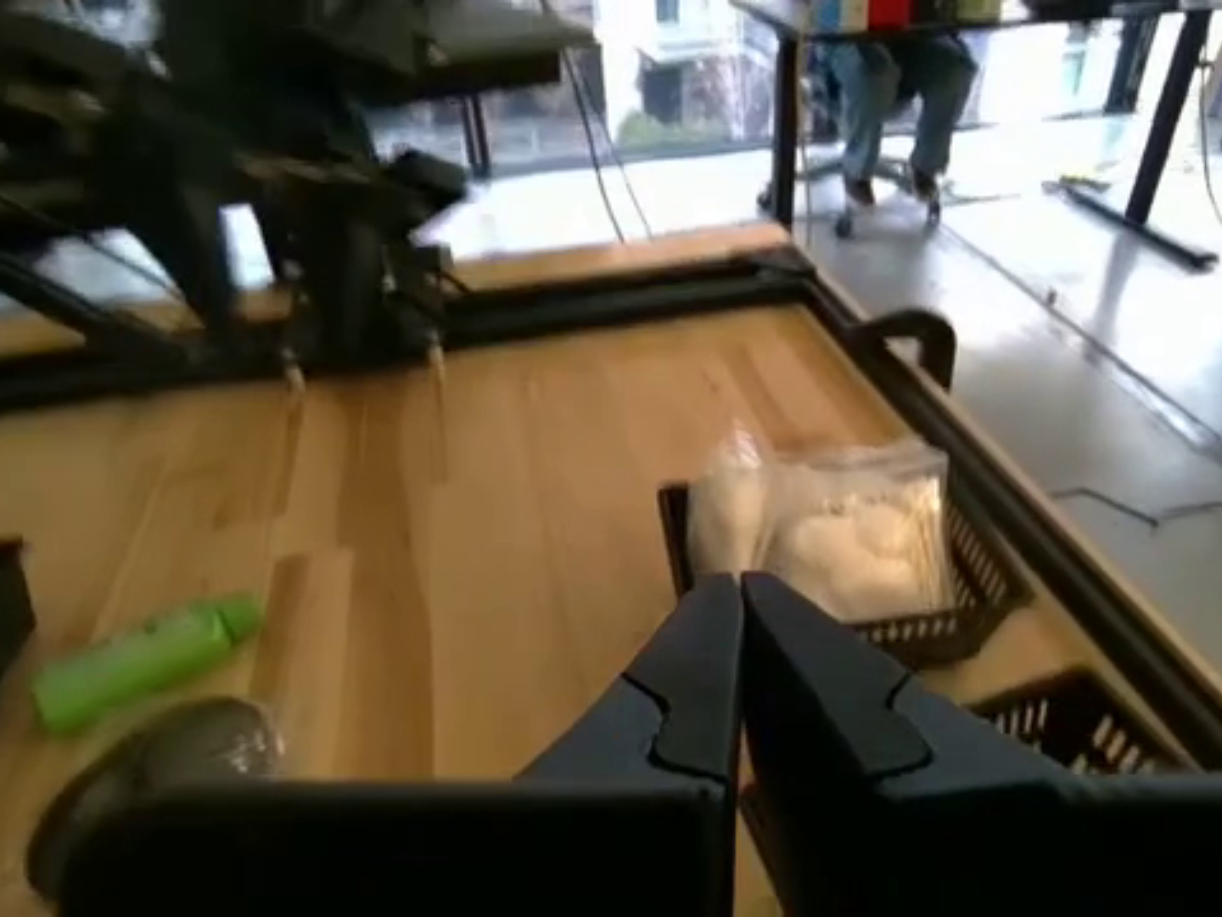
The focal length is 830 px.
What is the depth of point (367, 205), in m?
0.347
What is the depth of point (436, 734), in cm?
37.7
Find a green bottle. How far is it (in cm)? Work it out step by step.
Position in the image: (182, 645)
Endpoints: (135, 629), (161, 687)
Apparent size = sqrt((161 - 135)**2 + (687 - 629)**2) = 64 px
Physical size ~ 3.1 cm
Distance = focal length * physical size / apparent size = 830 * 3.1 / 64 = 40.2 cm
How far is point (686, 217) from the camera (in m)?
3.134
